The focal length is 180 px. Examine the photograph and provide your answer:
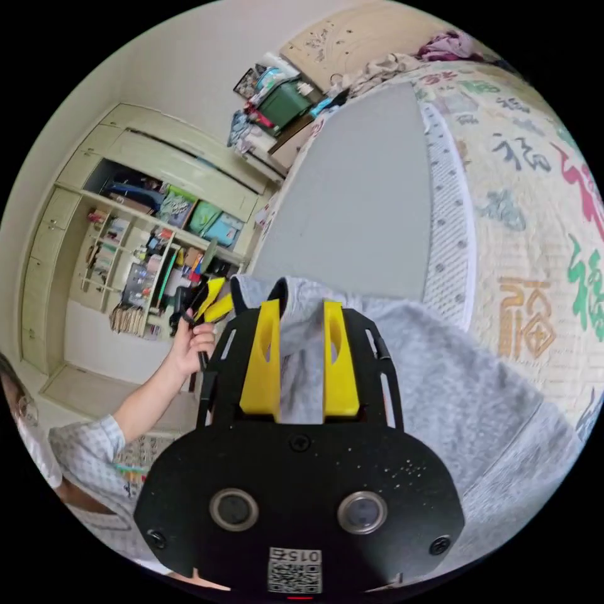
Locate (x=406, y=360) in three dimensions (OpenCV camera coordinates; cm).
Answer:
(11.1, 5.8, 16.2)

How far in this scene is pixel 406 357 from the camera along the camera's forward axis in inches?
6.44

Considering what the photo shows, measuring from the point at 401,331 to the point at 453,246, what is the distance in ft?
0.388

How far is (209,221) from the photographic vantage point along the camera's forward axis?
175.8 cm

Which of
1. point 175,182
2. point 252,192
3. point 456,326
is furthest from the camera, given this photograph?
point 252,192

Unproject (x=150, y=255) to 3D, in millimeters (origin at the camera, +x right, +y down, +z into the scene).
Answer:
(-1821, -611, 1582)

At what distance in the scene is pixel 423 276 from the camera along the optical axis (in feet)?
0.570

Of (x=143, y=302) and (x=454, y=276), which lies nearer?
(x=454, y=276)

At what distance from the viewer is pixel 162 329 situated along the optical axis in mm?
1619

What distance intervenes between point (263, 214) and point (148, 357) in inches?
99.86

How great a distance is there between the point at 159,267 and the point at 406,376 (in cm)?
212.8

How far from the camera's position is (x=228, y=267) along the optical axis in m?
1.900

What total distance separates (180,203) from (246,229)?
2.887 feet

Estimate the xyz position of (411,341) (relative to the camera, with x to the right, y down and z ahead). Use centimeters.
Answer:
(11.6, 3.7, 16.4)

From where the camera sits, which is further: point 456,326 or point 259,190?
point 259,190

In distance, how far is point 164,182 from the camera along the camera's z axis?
130.2 cm

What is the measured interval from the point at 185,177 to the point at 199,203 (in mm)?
368

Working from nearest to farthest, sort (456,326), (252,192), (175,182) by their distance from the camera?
(456,326)
(175,182)
(252,192)

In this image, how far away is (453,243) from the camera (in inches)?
5.95

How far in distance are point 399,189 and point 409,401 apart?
30.0 centimetres

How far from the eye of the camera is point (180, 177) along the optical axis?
1.364 metres

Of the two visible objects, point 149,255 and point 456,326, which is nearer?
point 456,326

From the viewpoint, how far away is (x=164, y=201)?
138.8 cm
